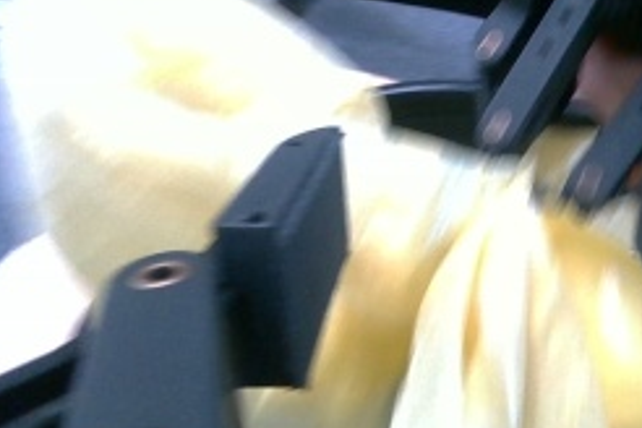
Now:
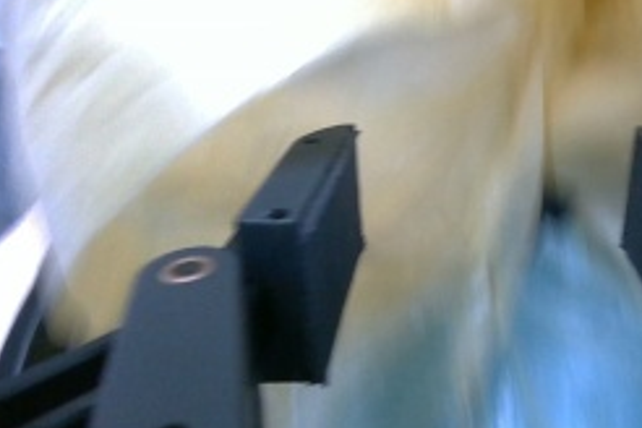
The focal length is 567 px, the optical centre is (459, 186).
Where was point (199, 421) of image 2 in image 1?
on the gripper
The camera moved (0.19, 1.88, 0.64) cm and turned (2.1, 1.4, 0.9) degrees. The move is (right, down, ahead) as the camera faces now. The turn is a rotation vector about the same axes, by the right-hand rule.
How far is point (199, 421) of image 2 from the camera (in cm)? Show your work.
In image 1: it moves with the camera, so can't triangulate
Estimated depth: about 5.2 cm
